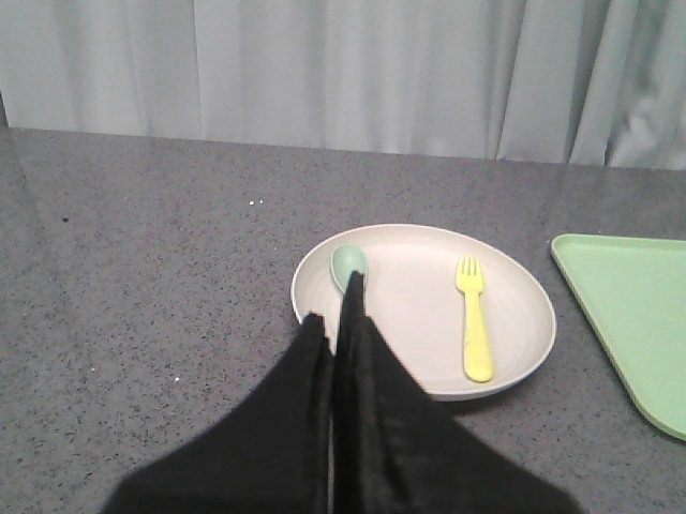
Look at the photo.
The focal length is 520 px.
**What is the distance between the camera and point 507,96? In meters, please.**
about 0.734 m

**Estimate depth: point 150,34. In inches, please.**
about 27.5 in

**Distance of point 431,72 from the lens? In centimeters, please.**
about 71.8 cm

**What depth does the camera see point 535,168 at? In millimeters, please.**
about 763 mm

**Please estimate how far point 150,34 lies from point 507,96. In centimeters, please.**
about 48.9 cm

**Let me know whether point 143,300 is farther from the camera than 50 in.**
no

